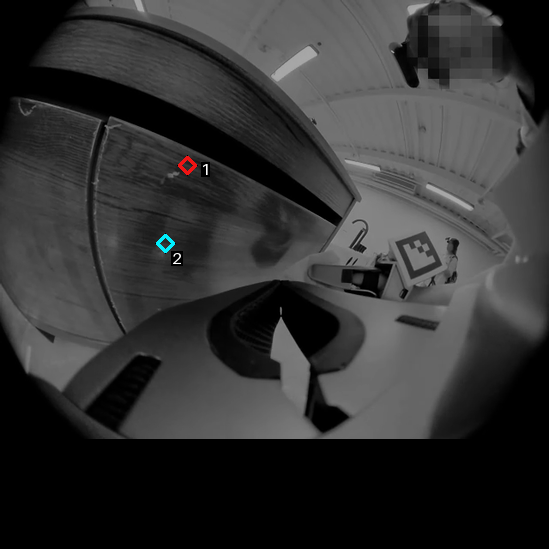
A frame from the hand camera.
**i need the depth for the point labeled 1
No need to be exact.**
Roughly 9 cm.

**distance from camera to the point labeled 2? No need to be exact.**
Roughly 11 cm.

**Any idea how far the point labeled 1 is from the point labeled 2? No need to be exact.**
Roughly 8 cm.

